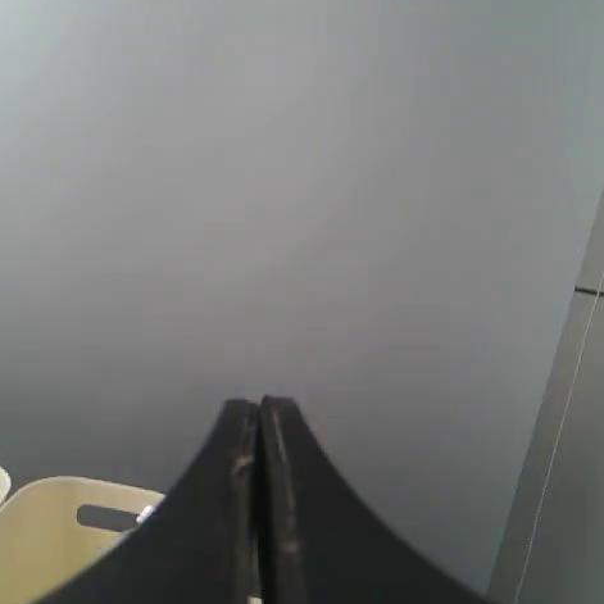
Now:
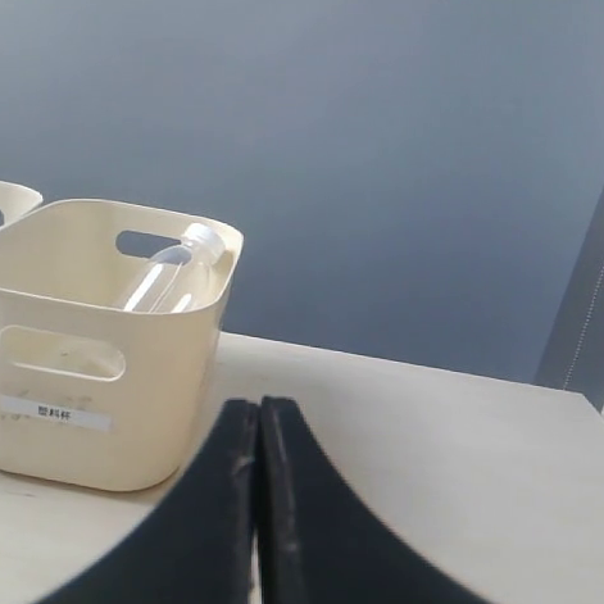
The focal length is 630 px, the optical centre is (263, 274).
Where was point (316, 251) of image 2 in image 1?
hidden
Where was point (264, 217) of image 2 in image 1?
hidden
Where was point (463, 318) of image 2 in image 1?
[419, 521]
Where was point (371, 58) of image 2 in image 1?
[324, 287]
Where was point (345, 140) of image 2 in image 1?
[303, 356]
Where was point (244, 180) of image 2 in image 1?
[209, 391]
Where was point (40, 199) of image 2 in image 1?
[8, 483]
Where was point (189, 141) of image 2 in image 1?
[158, 356]
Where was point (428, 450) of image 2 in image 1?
out of view
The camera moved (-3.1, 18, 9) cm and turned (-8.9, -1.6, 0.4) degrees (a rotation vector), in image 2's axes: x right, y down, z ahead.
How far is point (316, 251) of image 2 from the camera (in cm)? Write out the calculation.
Match in image 1: hidden, so can't triangulate
Estimated depth ≈ 103.8 cm
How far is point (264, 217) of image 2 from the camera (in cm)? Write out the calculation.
Match in image 1: hidden, so can't triangulate
Estimated depth ≈ 102.1 cm
